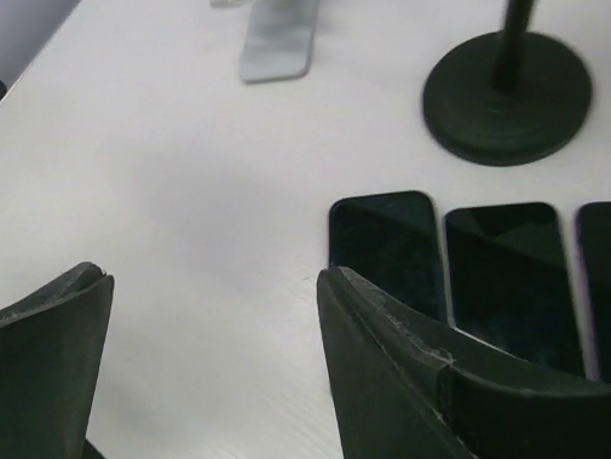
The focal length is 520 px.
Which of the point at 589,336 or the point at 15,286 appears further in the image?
the point at 15,286

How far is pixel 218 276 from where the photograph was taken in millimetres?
412

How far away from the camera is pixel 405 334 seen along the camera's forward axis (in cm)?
9.9

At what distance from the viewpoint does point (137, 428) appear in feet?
1.241

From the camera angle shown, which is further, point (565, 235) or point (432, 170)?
point (432, 170)

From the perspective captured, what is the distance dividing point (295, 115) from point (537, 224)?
0.206m

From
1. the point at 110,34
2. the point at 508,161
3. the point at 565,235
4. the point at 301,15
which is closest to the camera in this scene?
the point at 565,235

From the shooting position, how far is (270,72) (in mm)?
478

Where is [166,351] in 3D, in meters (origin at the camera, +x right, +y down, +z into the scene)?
(-0.109, 0.095, 0.398)

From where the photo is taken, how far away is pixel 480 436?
6.7 cm

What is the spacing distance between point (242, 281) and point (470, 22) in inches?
11.12

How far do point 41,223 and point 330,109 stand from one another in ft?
0.987

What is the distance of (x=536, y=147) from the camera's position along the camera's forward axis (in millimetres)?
378

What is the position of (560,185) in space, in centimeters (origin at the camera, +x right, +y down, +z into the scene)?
(16.7, -2.9, 37.7)

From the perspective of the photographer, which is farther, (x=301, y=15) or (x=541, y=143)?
(x=301, y=15)

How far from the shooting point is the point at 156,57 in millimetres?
536

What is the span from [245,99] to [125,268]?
0.619 feet

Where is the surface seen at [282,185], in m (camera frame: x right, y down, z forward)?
(-0.020, -0.036, 0.432)

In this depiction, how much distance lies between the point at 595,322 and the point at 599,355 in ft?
0.061

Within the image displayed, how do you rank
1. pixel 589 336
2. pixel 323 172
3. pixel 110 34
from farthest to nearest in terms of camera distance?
pixel 110 34 → pixel 323 172 → pixel 589 336

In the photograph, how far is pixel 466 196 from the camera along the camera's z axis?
0.389 meters

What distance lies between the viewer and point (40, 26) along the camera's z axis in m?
0.646

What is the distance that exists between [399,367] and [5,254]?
1.646 ft
